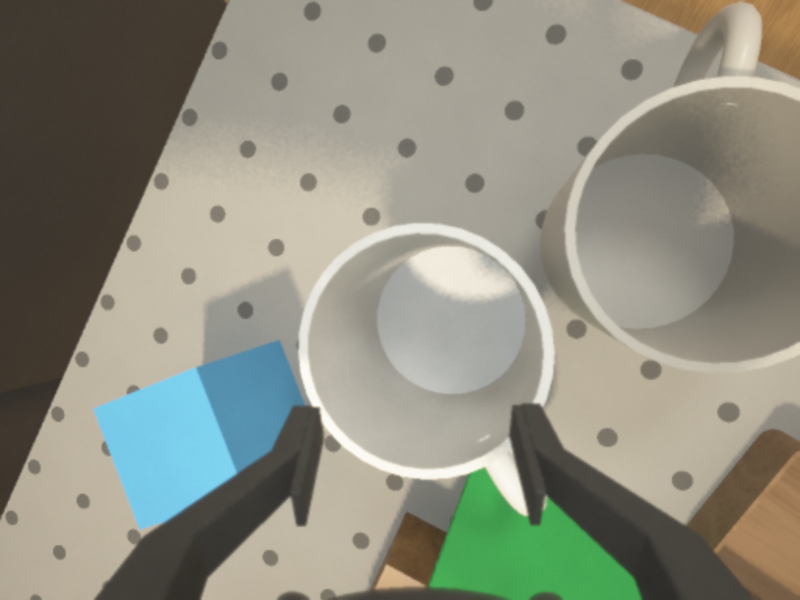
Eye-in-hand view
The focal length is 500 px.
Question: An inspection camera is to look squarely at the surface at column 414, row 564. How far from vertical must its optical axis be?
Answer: about 90°

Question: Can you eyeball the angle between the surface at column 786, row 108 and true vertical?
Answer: about 0°

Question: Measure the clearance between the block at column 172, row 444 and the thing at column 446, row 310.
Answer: about 2.0 inches

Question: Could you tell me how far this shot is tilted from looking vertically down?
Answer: about 11°

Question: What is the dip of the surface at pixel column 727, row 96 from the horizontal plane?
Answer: about 90°

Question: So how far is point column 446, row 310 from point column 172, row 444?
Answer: about 5.3 inches

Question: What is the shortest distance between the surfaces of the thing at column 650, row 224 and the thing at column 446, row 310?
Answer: about 0.5 inches

